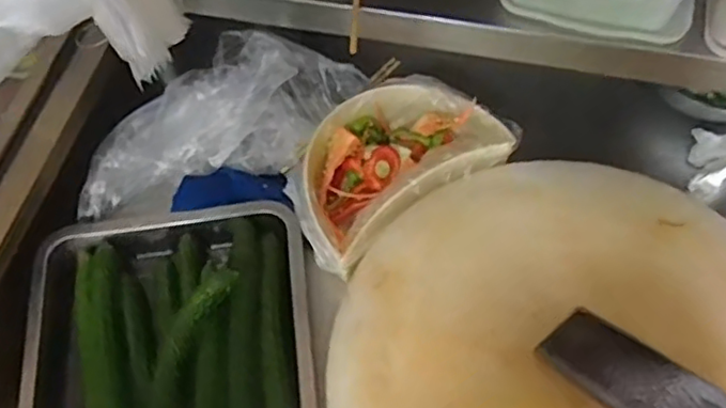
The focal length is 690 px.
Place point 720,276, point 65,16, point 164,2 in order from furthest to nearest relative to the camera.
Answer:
point 720,276 > point 164,2 > point 65,16

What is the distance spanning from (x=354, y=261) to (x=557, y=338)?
214mm

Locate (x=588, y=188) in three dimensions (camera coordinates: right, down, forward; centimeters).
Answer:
(24.5, -1.7, 74.6)

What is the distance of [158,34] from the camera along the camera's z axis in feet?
2.155

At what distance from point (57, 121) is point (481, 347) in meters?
0.545

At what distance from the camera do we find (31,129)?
0.798 m

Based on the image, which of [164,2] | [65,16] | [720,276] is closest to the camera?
[65,16]

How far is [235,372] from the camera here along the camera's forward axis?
2.242ft

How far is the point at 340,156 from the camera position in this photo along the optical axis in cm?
80.1

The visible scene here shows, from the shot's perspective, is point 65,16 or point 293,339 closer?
point 65,16

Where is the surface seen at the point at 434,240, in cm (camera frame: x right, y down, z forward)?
(7.5, 3.9, 72.1)

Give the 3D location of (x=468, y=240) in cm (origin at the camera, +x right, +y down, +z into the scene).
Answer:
(11.1, 3.9, 72.0)

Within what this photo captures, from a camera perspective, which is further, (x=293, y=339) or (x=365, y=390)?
(x=293, y=339)

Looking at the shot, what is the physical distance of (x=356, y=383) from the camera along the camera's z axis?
667mm

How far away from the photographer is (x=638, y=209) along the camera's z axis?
73.3 cm

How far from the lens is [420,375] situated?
67.3 centimetres

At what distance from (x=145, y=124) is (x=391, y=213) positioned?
0.306m

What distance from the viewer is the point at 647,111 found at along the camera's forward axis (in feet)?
2.854

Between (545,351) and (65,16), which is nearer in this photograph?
(65,16)

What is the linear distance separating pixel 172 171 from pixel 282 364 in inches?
10.33

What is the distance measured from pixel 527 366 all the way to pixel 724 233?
0.260 metres

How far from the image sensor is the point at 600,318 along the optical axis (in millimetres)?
683

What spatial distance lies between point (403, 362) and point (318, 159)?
0.253 metres
